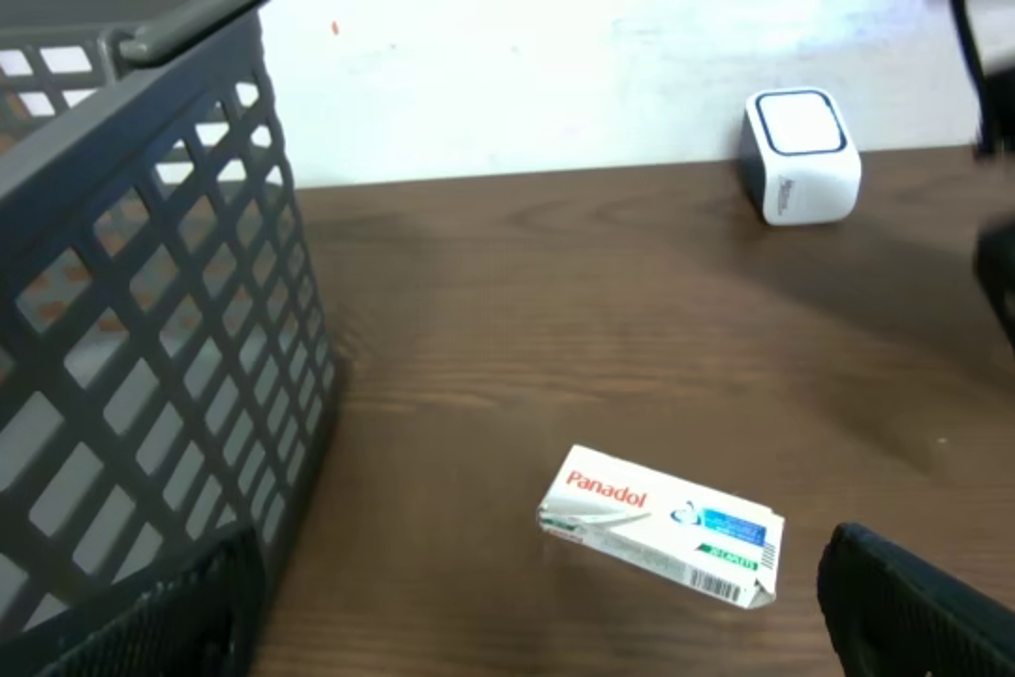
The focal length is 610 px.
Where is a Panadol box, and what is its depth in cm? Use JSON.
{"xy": [696, 535], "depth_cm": 32.8}
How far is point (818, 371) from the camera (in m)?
0.444
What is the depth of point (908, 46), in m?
0.601
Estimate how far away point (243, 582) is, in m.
0.089
